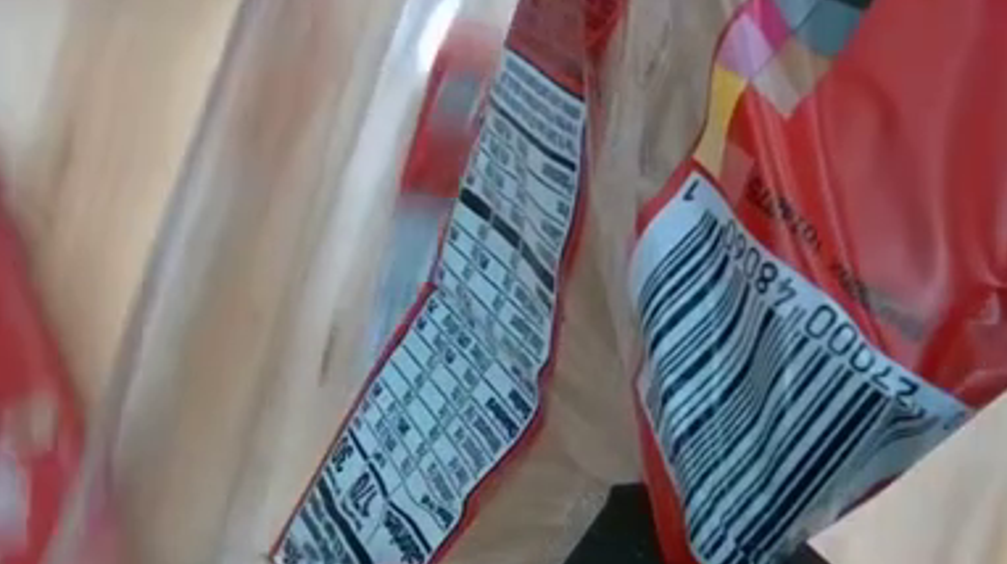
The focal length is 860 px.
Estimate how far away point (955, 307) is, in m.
0.066
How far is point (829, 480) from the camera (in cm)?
7.2
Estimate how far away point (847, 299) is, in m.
0.070
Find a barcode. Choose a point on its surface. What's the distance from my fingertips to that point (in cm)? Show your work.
Where the fingertips would meet: pixel (650, 525), depth ≈ 10.9 cm
Barcode: pixel (794, 417), depth ≈ 7.2 cm
Ahead = object depth - fingertip depth = 7.2 - 10.9 = -3.7 cm
Right of the fingertips ≈ 0.9 cm
Down from the fingertips ≈ -1.5 cm
Total distance = √(ahead² + right² + down²) = √((-3.7)² + 0.9² + (-1.5)²) = 4.1 cm
